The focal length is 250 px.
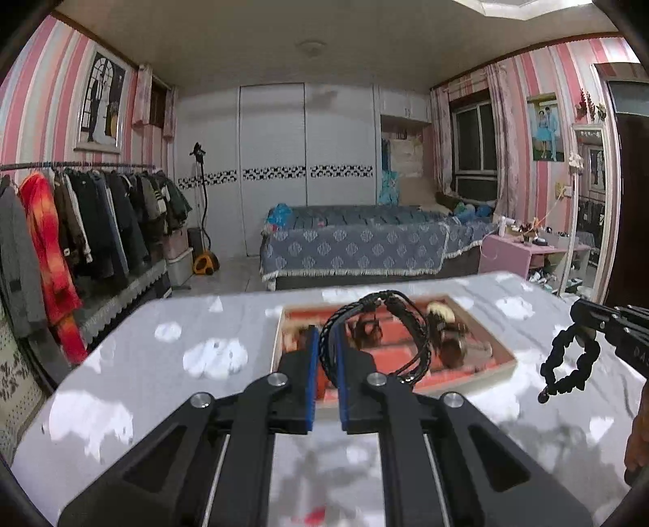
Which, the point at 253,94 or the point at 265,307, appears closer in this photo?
the point at 265,307

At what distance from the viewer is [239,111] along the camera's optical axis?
2.836 meters

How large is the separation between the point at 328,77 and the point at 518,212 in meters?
3.017

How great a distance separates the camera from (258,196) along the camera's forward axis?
3.273 meters

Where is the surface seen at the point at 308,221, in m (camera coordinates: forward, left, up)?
(2.792, 0.194, 0.512)

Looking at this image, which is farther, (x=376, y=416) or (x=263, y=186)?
(x=263, y=186)

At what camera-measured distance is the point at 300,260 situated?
1.533 m

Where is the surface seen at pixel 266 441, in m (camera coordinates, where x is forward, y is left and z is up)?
(0.051, 0.015, -0.045)

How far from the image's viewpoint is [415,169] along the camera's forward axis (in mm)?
3531

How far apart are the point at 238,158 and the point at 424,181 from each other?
276.5 cm

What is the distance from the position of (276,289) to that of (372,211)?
6.843 ft

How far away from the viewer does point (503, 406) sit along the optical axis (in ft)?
0.705

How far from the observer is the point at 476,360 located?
27.9cm

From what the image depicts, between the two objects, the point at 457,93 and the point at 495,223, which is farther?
the point at 457,93

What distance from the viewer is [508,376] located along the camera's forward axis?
25.2 cm

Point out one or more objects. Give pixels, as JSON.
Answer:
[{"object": "black beaded bracelet", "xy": [568, 365]}, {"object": "black cord bracelet", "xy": [381, 328]}]

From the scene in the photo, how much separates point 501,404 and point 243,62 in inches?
141.79

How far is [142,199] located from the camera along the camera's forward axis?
5.120ft
